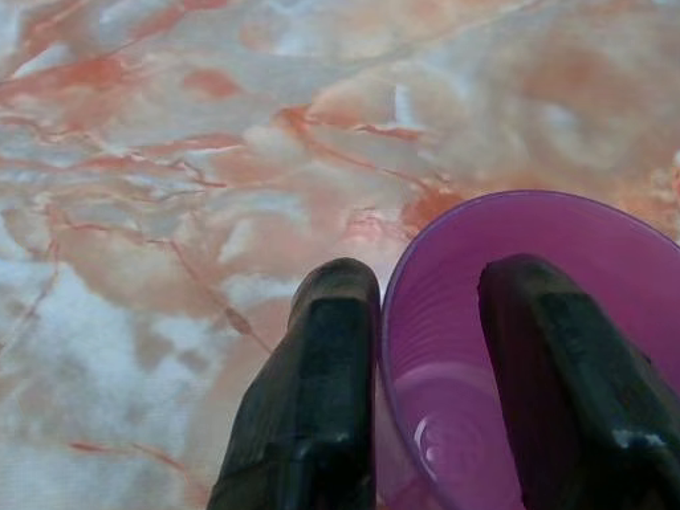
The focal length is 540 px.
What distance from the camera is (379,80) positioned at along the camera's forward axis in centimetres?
27.2

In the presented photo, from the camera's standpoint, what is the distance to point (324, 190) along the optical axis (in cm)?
23.0

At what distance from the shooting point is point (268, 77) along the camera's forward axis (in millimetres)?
268

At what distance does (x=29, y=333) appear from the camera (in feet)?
0.609

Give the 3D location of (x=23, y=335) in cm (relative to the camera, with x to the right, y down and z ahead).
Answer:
(-10.9, 2.8, 18.5)

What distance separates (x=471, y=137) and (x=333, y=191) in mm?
76

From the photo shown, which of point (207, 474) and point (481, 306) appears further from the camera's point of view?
point (207, 474)

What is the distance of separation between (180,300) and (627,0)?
0.329 meters

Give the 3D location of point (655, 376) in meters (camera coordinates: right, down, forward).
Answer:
(0.038, 0.015, 0.062)

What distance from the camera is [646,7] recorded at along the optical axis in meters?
0.331

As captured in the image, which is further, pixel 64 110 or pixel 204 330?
pixel 64 110

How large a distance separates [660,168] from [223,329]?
0.215 meters

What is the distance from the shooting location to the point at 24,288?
19.5cm

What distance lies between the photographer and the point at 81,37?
0.903 feet

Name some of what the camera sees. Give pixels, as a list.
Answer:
- purple plastic cup (662, 302)

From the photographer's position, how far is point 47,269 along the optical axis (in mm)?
200

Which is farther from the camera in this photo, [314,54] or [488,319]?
[314,54]

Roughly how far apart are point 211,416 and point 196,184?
0.328 ft
